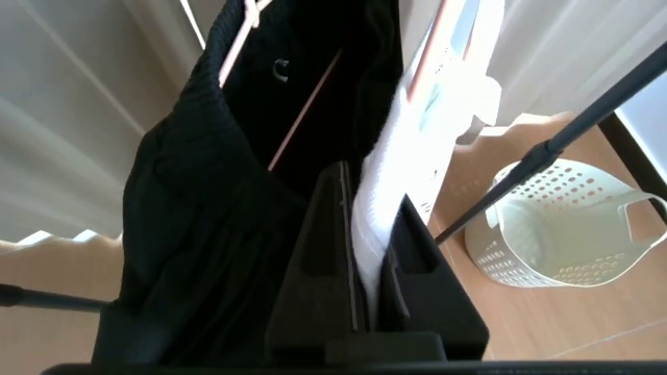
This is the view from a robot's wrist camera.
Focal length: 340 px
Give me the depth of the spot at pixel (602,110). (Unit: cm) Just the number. 32
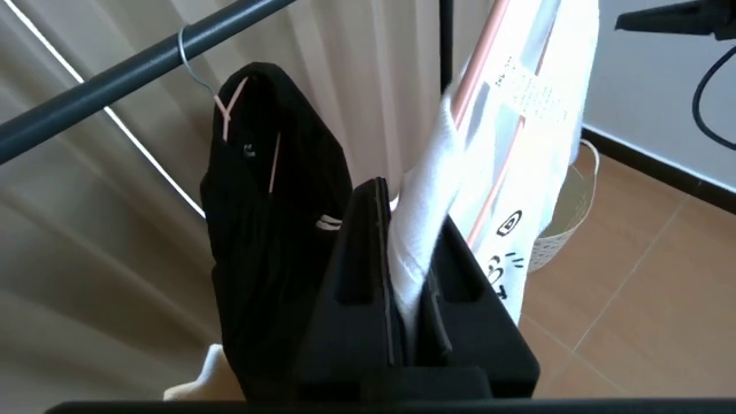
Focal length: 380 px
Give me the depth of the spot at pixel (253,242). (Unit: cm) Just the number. 36
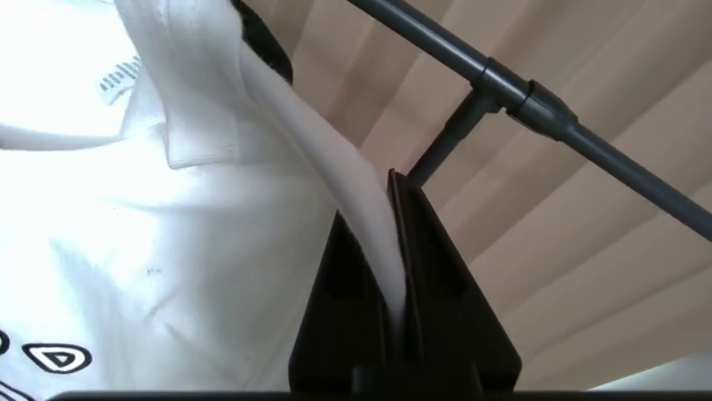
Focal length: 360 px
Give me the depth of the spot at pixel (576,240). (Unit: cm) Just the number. 73
